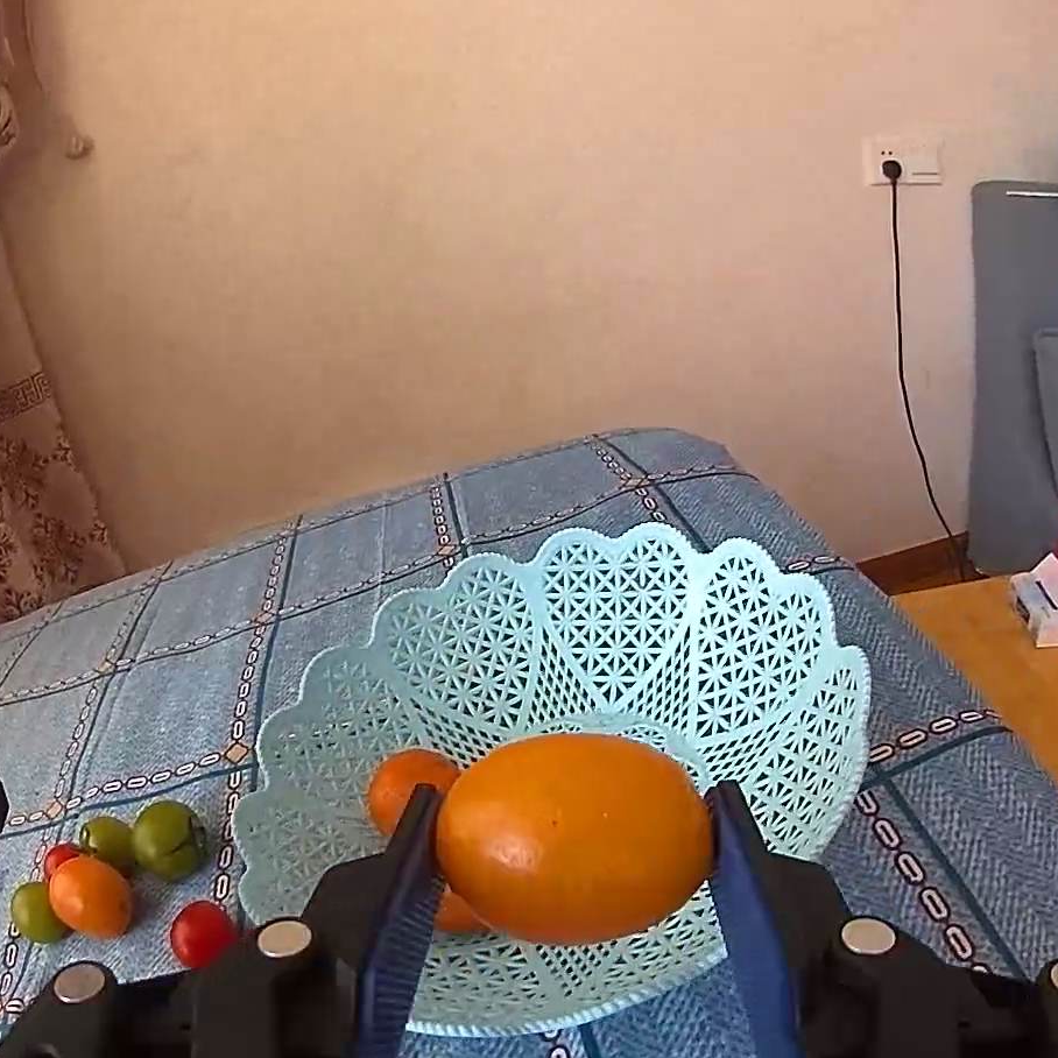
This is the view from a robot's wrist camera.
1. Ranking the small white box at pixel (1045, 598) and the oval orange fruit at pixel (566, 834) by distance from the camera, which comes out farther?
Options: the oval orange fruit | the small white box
the small white box
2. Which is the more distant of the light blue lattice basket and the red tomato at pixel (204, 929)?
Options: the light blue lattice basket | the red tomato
the light blue lattice basket
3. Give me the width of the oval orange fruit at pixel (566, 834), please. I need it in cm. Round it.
4 cm
